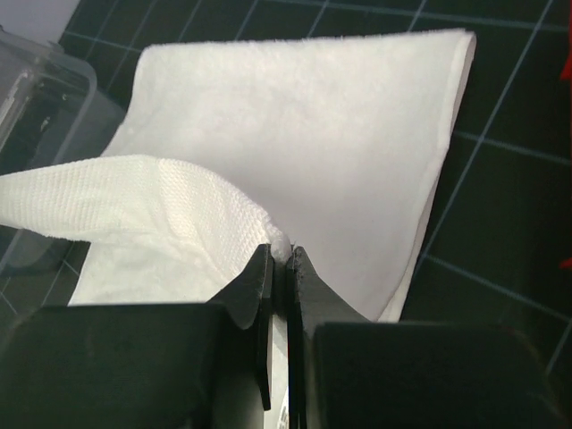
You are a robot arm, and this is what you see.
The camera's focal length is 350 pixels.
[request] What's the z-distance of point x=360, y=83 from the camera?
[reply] 34.4 centimeters
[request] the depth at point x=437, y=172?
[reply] 28.9 centimeters
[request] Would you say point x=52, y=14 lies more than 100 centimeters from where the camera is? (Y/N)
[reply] N
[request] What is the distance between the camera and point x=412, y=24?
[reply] 34.3 centimeters
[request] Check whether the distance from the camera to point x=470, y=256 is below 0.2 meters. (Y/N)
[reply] N
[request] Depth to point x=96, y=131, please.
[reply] 44.0 centimeters
